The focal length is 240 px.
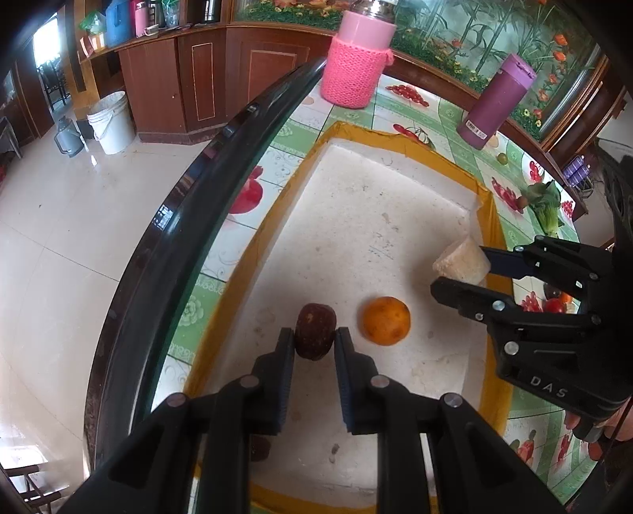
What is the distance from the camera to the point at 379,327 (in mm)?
139

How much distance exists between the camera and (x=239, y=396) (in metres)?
0.07

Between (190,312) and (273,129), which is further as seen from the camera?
(273,129)

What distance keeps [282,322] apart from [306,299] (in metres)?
0.02

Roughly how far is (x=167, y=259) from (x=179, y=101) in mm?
1287

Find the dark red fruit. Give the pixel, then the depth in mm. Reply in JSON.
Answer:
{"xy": [315, 331], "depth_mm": 114}

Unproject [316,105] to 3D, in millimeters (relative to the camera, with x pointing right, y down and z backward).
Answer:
(5, -223, -269)

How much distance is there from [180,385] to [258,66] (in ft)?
4.28

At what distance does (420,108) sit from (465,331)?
0.41m

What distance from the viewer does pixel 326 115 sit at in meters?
0.26

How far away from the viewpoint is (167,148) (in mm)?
1137

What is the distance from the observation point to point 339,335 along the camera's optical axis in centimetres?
11.4

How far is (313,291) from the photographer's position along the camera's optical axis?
16.3 cm

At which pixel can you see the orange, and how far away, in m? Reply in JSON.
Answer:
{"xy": [385, 321], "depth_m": 0.138}

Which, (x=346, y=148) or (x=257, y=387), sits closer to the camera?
(x=257, y=387)

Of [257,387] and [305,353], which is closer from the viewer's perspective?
[257,387]

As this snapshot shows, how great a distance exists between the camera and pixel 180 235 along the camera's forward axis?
154 millimetres

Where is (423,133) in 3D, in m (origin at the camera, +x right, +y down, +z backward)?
(0.170, -0.214, -0.301)

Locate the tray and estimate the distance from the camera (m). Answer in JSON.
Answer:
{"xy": [395, 138], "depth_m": 0.201}

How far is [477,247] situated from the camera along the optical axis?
125 mm
